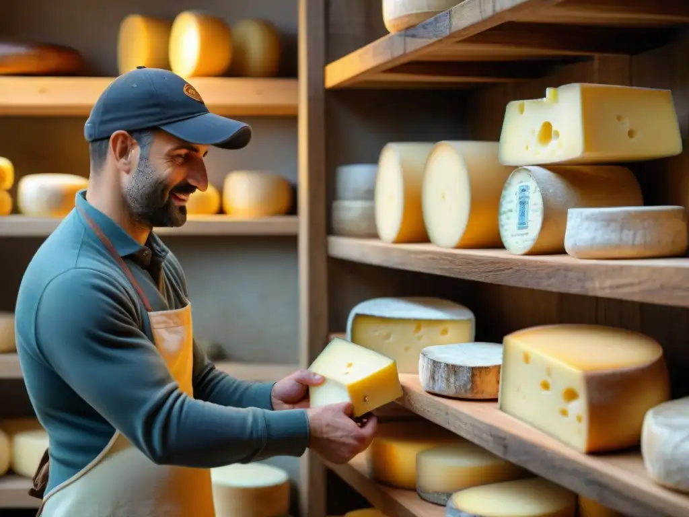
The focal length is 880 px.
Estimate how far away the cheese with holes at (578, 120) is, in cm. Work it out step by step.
Opposite edges: (501, 129), (678, 121)
Real size ≈ 32.2 cm
Apparent size = √((678 - 501)² + (129 - 121)²) = 177 px
Distance from the camera = focal length · real size / apparent size = 880 · 32.2 / 177 = 160.1 cm
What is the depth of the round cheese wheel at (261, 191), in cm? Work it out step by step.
Opposite edges: (222, 194), (292, 194)
Real size ≈ 23.3 cm
Apparent size = 292 - 222 = 70 px
Distance from the camera = focal length · real size / apparent size = 880 · 23.3 / 70 = 292.9 cm
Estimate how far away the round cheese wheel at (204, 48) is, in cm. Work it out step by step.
Opposite edges: (199, 11), (199, 76)
Real size ≈ 20.8 cm
Apparent size = 76 - 11 = 65 px
Distance from the camera = focal length · real size / apparent size = 880 · 20.8 / 65 = 281.6 cm
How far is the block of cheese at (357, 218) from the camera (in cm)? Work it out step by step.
Opposite edges: (331, 218), (375, 218)
Real size ≈ 12.4 cm
Apparent size = 375 - 331 = 44 px
Distance from the camera = focal length · real size / apparent size = 880 · 12.4 / 44 = 248.0 cm
